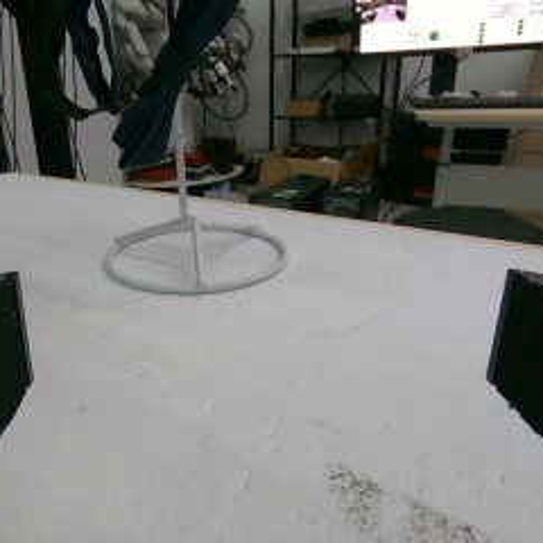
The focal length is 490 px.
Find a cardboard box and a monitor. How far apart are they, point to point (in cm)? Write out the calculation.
Cardboard box: at (345, 161), depth ~ 245.3 cm
Monitor: at (401, 26), depth ~ 151.4 cm
Offset in the image plane ~ 23.2 cm
Depth offset = 245.3 - 151.4 = 93.9 cm
Straight-line distance = sqrt(offset in the image plane**2 + depth offset**2) = sqrt(23.2**2 + 93.9**2) = 96.7 cm
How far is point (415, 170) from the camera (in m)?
2.702
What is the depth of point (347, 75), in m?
3.081
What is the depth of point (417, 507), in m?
0.159
